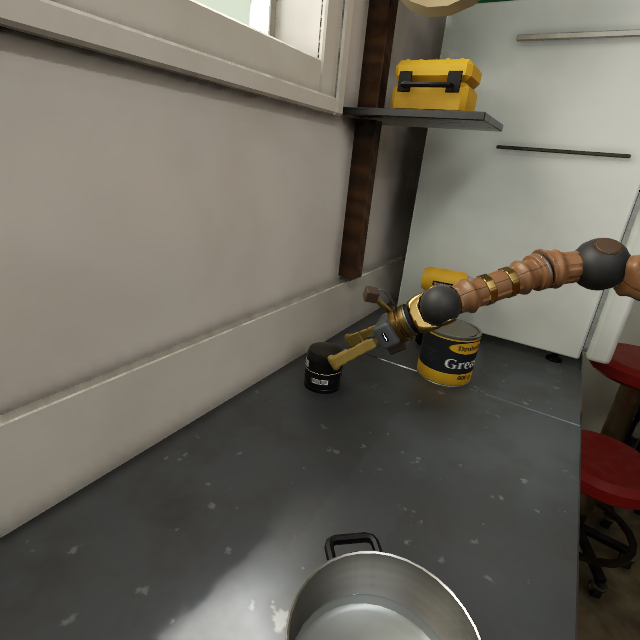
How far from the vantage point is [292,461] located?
2.121 ft

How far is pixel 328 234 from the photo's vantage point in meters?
0.983

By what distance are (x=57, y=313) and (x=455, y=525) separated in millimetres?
571

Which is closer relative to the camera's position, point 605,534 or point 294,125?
point 294,125

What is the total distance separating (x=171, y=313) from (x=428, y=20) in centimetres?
109.0

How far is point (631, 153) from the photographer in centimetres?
87.4

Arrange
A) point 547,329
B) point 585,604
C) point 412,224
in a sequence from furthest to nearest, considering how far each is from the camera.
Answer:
point 585,604 > point 412,224 > point 547,329

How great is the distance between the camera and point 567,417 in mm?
843

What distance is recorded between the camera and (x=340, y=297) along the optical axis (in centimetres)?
108.5

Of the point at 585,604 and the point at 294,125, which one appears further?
the point at 585,604

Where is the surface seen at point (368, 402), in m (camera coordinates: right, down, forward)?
(0.096, 0.164, 0.825)

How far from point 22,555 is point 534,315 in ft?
3.587

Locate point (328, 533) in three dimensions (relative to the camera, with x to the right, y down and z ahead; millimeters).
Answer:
(11, 272, 529)

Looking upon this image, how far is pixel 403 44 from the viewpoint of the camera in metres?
1.051

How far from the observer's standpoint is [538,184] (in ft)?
3.201

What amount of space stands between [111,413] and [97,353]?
0.282ft

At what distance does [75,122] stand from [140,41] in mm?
118

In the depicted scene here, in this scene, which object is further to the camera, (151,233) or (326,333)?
(326,333)

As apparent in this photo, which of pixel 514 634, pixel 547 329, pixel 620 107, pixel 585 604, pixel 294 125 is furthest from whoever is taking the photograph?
pixel 585 604

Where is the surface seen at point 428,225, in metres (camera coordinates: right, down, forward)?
(0.296, -0.258, 1.134)

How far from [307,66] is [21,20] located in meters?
0.475

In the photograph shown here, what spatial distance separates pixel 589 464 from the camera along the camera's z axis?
144.2 centimetres

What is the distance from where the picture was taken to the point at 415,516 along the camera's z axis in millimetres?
568
